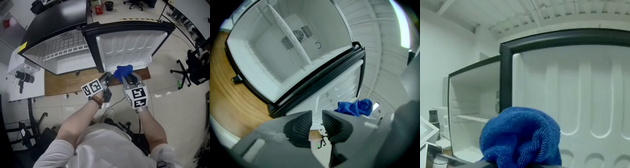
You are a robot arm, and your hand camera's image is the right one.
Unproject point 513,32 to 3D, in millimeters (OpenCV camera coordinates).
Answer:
(-277, -1326, 2561)

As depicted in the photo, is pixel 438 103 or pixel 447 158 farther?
pixel 438 103

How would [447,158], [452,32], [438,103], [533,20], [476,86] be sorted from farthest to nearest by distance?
[533,20], [452,32], [438,103], [476,86], [447,158]

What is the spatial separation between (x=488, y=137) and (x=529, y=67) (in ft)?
0.551

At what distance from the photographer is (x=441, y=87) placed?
145.7cm

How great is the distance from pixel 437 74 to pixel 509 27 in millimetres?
1987

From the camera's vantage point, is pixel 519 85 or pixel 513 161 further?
pixel 519 85

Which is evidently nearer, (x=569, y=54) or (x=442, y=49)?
(x=569, y=54)

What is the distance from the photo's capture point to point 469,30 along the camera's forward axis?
2159 millimetres

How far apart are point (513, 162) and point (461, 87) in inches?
21.63

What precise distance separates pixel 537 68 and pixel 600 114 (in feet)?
0.472

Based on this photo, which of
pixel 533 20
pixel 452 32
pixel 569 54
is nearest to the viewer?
pixel 569 54

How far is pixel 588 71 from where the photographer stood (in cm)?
17.3

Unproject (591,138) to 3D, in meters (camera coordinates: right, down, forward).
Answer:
(0.122, 0.090, 0.146)

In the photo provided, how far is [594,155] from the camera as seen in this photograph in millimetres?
137

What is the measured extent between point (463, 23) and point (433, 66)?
4.138 ft

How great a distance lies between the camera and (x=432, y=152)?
3.51 inches

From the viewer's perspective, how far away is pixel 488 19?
7.176 ft

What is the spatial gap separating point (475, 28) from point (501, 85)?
278.8cm

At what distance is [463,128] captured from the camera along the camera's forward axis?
46.8 cm

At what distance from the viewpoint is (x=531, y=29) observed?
2.346 m

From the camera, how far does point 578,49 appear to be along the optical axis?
185mm

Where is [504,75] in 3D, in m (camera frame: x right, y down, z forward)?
(-0.045, -0.020, 0.227)
